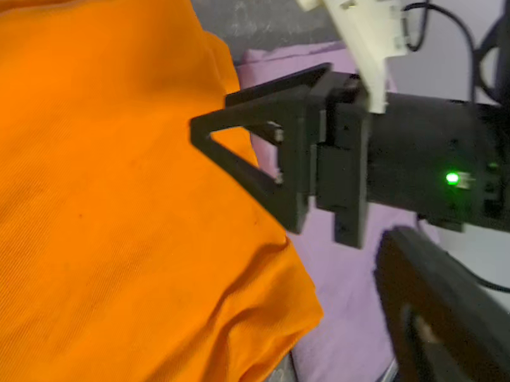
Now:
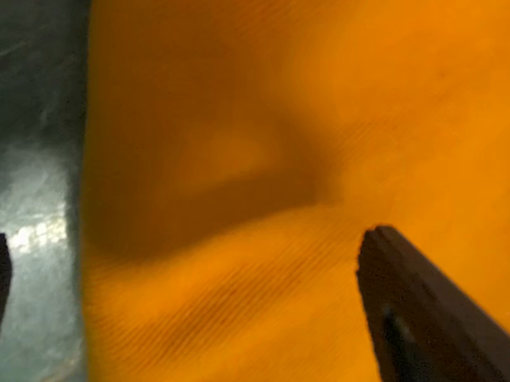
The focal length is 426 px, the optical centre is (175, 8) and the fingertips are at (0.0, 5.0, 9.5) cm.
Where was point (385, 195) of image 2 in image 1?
[39, 164]
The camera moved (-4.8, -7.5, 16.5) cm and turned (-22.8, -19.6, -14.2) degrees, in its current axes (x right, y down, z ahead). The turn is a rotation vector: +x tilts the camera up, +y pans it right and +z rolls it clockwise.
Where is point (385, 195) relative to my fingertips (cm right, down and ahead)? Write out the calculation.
Same point in image 1: (39, 164)
Lens distortion: small
Without the rotation = (39, 164) rotated by (22.8, 19.6, 14.2) degrees = (182, -32)
Disparity in y = -32 - 195 = -227 px
Pixels from centre = -32 - 8 = -40 px
Depth = (focal length * move down - pixels from centre * move ahead) / disparity = (426 * (-7.5) - (-40) * 16.5) / (-227) = (-3195 - (-660)) / (-227) = -2535 / (-227) = 11.2 cm
Right of the camera: about 5.5 cm
Down from the camera: about 4.6 cm
From the fingertips = (right, down, depth) - fingertips = (5.5, 4.6, 11.2) - (0.0, 5.0, 9.5) = (5.5, -0.4, 1.7) cm
Would closing now pinch that exact spot? no
